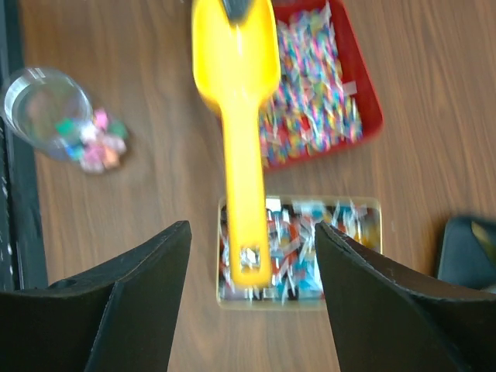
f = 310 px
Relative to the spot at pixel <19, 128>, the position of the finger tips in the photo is lower.
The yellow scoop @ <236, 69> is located 12.0 centimetres from the end effector's fingertips.
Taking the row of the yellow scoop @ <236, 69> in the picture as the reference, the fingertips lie below it.
